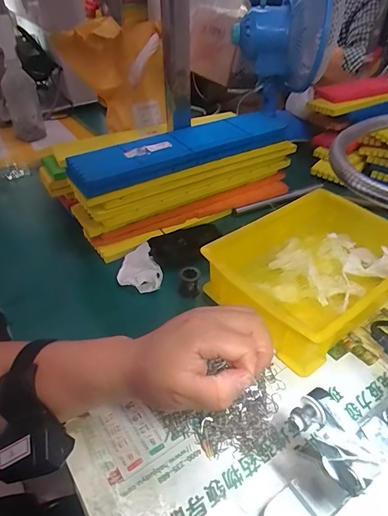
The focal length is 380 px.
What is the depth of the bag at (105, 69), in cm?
67.6
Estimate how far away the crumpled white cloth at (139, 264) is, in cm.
50.9
